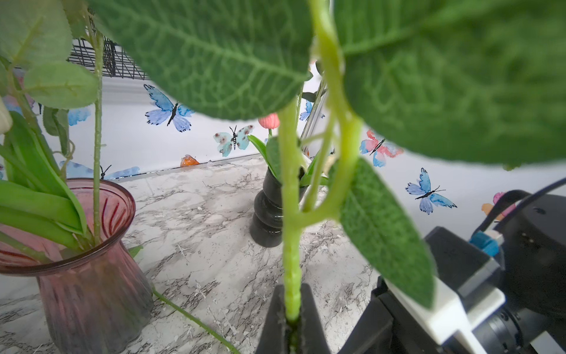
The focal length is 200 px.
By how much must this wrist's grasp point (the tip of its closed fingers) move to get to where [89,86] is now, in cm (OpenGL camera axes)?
(-16.2, 12.3, -6.7)

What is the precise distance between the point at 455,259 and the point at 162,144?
2.004 feet

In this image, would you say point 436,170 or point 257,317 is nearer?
point 257,317

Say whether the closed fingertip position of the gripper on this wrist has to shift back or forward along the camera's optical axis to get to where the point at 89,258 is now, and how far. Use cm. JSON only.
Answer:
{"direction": "forward", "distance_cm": 7.2}

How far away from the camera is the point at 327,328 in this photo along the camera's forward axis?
383 millimetres

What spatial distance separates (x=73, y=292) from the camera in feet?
0.621

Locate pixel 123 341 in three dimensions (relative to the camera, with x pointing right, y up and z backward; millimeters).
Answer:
(-216, -201, -263)

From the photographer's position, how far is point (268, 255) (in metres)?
0.458

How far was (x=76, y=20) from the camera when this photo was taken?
17.3cm

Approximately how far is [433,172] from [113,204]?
2.563 ft

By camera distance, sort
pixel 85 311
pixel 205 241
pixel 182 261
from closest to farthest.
1. pixel 85 311
2. pixel 182 261
3. pixel 205 241

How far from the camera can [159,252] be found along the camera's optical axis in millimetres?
385

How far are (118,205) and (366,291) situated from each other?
506 mm

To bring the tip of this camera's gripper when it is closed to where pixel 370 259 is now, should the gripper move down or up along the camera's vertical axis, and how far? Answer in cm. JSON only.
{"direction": "up", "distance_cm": 2.6}

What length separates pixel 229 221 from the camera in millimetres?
491

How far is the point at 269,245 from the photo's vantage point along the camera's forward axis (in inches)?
18.55

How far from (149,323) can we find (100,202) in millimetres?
206

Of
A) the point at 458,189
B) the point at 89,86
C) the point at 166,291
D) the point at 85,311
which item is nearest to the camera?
the point at 89,86

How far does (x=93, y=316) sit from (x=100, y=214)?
0.338 feet

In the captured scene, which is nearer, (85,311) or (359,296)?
(85,311)

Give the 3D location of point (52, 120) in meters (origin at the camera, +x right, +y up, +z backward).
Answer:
(-0.199, 0.048, -0.169)

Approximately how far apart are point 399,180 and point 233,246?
60.2cm

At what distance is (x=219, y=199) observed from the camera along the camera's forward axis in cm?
53.4

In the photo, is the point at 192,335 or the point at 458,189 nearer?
the point at 192,335

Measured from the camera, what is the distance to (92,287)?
0.199 meters

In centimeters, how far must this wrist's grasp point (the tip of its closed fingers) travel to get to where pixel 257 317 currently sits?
32.2

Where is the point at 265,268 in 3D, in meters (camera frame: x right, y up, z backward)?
(-0.044, -0.179, -0.433)
